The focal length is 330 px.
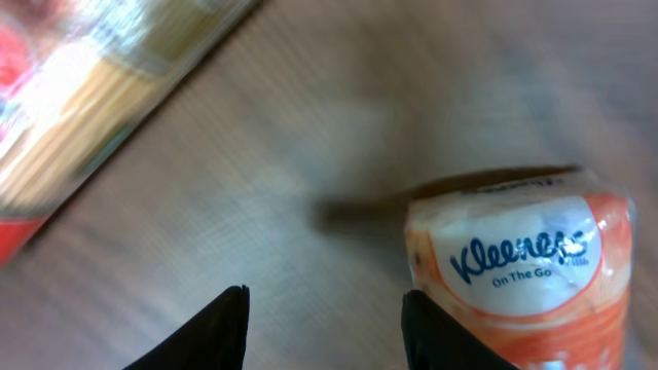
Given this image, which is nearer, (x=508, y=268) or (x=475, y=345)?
(x=475, y=345)

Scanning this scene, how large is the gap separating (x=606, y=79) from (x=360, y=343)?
0.116 meters

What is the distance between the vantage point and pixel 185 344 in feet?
0.202

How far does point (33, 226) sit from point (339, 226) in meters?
0.120

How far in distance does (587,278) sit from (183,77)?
13.6 centimetres

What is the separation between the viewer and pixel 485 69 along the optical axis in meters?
0.094

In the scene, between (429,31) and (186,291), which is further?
(186,291)

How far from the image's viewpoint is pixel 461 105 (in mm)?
98

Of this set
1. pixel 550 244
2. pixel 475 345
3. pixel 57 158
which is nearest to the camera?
pixel 475 345

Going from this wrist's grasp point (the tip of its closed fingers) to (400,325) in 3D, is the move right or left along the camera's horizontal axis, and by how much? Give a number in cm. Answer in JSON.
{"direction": "right", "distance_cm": 2.7}

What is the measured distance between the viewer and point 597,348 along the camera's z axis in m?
0.091

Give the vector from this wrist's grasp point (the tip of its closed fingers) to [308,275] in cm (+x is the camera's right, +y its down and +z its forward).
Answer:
(-0.6, 0.0, 3.1)

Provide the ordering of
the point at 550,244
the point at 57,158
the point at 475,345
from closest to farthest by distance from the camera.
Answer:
the point at 475,345, the point at 550,244, the point at 57,158

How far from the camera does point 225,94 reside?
0.374ft

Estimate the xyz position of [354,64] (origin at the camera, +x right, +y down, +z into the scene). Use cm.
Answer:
(0.9, -3.7, 10.2)

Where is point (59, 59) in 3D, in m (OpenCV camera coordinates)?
(-0.072, -0.034, 0.089)

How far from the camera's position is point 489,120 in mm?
98

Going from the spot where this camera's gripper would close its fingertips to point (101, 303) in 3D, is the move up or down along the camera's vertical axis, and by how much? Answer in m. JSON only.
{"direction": "down", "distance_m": 0.022}

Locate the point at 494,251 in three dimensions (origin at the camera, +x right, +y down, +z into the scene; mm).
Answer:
(44, 18, 87)

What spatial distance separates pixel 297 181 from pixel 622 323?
0.105 metres

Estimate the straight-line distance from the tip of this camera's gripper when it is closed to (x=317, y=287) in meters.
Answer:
0.031

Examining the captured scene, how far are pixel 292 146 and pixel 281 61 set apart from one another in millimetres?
28

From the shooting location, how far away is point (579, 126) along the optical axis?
0.304 ft

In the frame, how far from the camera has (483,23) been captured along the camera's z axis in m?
0.092

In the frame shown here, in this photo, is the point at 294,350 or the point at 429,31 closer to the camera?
the point at 429,31

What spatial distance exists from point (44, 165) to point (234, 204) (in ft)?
0.205

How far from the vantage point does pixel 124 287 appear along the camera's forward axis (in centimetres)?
14.9
